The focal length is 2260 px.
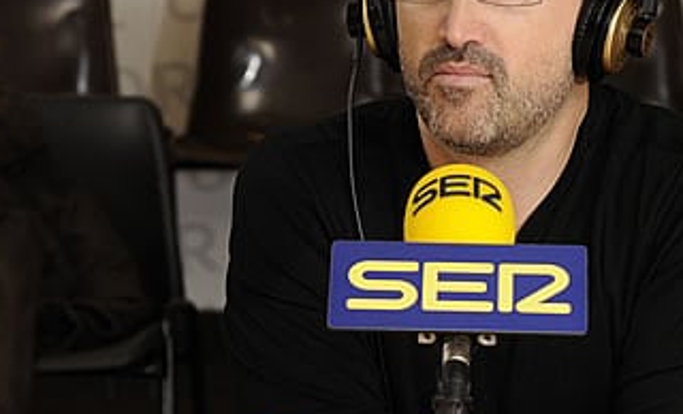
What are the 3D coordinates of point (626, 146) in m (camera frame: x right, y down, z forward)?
(0.28, -0.06, 2.23)

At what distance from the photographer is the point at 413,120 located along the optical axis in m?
2.30

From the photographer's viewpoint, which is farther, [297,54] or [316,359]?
[297,54]

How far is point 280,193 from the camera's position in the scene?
2.25m

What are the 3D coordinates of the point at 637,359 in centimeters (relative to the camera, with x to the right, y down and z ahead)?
(28, 14, 212)

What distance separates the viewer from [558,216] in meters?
2.19

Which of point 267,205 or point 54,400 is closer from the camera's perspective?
point 267,205

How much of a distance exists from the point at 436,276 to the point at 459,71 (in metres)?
0.64

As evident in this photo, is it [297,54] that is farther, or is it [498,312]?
[297,54]

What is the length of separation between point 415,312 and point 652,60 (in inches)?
137

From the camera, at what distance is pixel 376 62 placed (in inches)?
194

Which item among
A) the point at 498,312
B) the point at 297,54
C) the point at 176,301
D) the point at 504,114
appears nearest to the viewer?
the point at 498,312

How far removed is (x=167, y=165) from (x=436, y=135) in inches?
86.5

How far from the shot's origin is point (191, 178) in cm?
560

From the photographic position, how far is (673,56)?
16.0 feet

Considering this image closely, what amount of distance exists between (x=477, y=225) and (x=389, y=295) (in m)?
0.09

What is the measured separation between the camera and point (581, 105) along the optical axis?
89.3 inches

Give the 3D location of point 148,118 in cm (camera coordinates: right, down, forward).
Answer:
(-37, -17, 429)

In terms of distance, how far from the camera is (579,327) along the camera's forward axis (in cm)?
143

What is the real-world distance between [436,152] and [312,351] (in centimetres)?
24

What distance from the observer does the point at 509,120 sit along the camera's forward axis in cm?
210

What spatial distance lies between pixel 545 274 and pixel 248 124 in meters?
3.62

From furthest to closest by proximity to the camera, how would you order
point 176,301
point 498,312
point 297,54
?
point 297,54
point 176,301
point 498,312
